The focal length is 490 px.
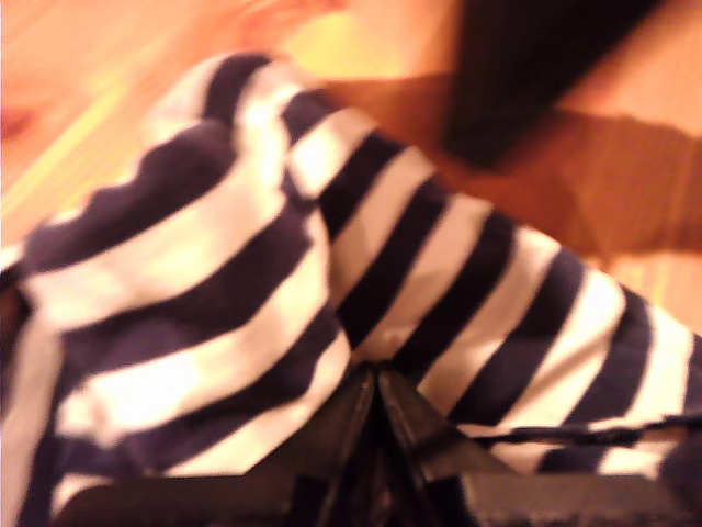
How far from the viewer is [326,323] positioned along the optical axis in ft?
0.451

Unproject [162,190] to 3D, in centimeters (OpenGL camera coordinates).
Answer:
(-5.3, 2.2, -13.2)

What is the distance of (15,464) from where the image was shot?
0.463 feet

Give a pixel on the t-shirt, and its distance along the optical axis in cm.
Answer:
[275, 253], 13.7 cm

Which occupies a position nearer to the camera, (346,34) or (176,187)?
(176,187)

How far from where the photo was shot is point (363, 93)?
20.8 centimetres

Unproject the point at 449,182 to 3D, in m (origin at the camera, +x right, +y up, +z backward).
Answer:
(0.034, 0.036, -0.194)

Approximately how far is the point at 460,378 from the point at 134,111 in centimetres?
16.0

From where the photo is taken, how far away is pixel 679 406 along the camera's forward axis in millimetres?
152

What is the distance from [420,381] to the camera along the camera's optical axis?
0.508ft

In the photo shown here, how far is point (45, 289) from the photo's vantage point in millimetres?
125

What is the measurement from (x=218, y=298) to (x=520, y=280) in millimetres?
94

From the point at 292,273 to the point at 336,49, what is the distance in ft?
0.416

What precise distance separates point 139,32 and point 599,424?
231 millimetres

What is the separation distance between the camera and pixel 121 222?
0.128 m

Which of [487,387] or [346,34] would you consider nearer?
[487,387]

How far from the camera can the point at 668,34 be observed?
238mm

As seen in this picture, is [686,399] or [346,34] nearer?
[686,399]
